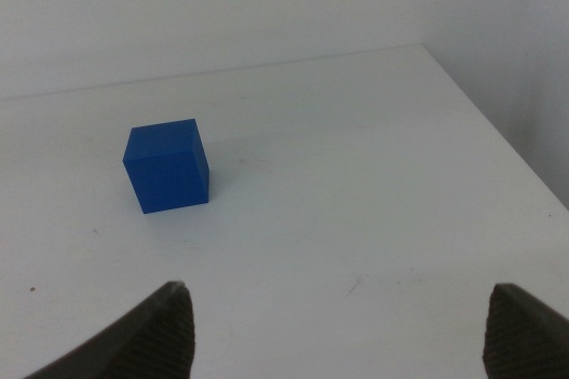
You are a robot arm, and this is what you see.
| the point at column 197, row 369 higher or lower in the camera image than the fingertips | Lower |
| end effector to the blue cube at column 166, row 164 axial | 243mm |
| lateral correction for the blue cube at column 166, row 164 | Left 116mm |
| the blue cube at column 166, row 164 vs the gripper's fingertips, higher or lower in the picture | Higher |
